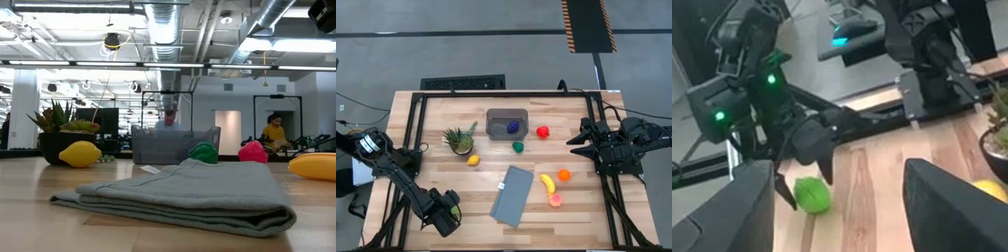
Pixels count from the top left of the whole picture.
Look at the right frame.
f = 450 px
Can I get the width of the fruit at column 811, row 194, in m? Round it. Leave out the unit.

0.05

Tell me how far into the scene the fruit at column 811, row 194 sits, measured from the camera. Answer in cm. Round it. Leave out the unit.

64

